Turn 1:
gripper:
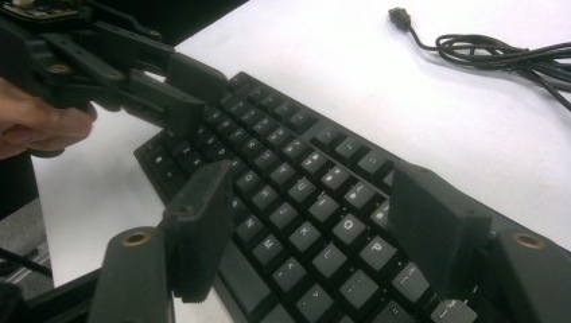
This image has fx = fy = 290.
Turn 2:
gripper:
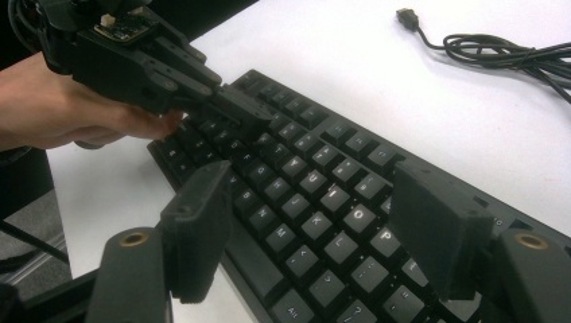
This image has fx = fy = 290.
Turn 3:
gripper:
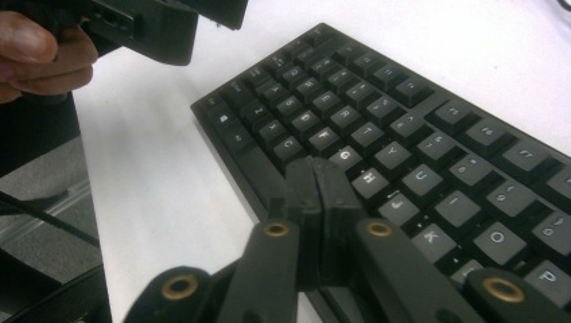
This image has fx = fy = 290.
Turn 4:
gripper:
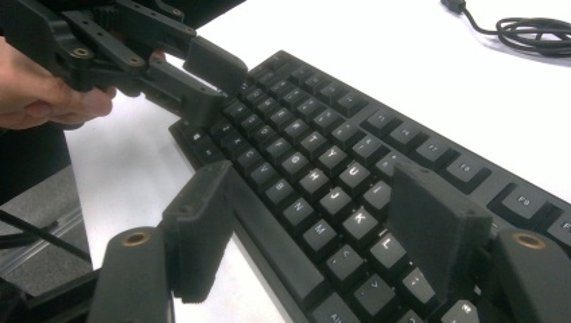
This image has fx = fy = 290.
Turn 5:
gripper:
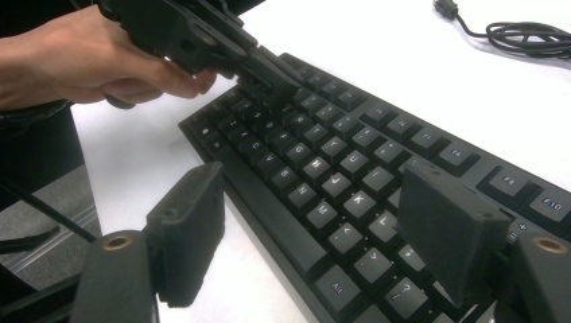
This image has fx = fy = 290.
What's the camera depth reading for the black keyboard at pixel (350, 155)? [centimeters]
18.3
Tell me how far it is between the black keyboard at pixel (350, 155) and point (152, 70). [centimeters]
14.6
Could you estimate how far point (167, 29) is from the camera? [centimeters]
16.9
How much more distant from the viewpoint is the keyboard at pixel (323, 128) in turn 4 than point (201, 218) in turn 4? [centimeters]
12.6
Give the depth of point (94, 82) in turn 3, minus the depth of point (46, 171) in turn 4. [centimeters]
-83.1
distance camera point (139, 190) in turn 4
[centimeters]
23.7
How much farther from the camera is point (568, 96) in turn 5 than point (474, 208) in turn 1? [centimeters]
12.5
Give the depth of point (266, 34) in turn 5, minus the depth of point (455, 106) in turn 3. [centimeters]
22.2
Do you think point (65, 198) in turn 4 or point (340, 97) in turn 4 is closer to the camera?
point (340, 97) in turn 4
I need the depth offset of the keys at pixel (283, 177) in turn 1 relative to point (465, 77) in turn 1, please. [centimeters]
-4.3
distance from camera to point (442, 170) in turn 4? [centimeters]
15.7
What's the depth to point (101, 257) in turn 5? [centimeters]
6.0
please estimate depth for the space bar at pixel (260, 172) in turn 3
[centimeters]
16.6
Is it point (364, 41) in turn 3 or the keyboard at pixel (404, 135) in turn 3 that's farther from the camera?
point (364, 41) in turn 3
